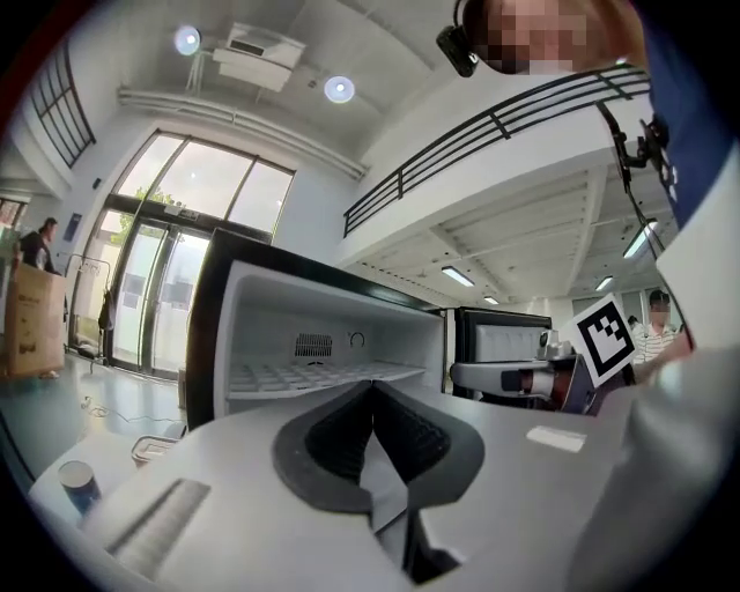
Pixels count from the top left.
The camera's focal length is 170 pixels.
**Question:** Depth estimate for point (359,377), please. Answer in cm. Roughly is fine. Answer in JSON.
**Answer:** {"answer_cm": 27}

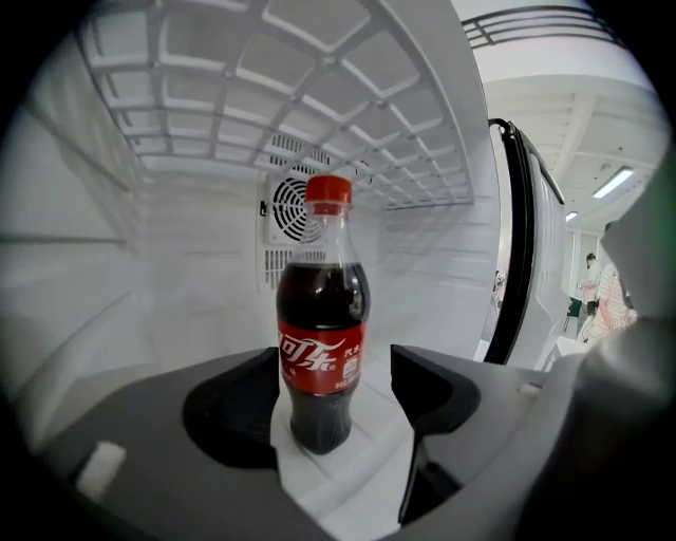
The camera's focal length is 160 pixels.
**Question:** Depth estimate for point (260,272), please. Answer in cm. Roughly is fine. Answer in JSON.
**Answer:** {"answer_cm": 17}

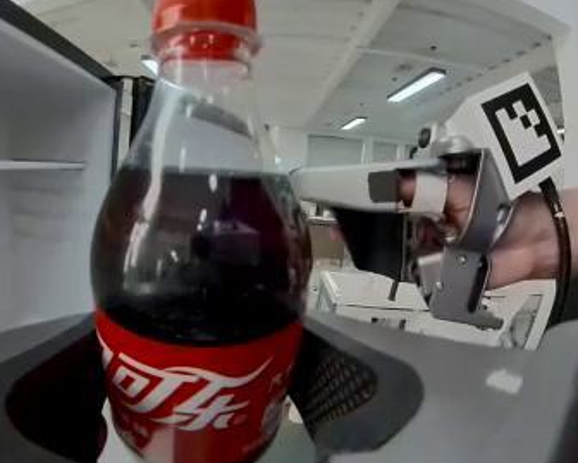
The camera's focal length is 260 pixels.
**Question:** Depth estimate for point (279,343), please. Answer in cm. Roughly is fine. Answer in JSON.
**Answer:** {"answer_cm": 6}

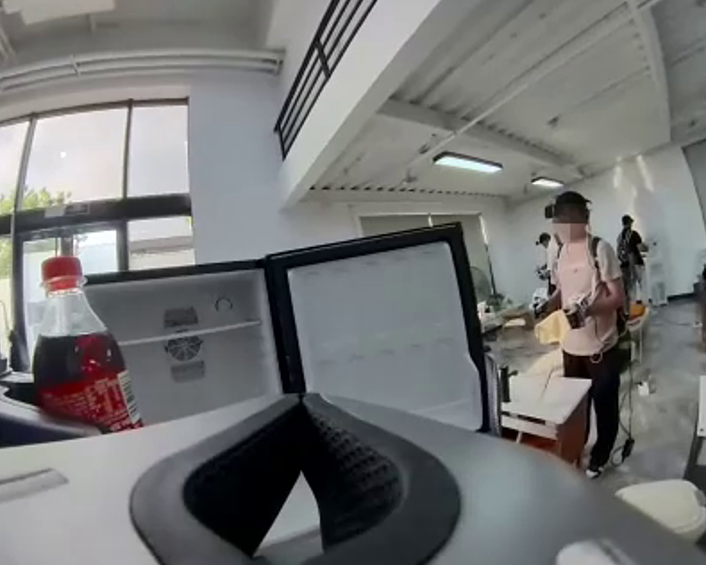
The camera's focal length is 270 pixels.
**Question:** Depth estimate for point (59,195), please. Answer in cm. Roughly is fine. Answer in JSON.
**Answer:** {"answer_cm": 219}

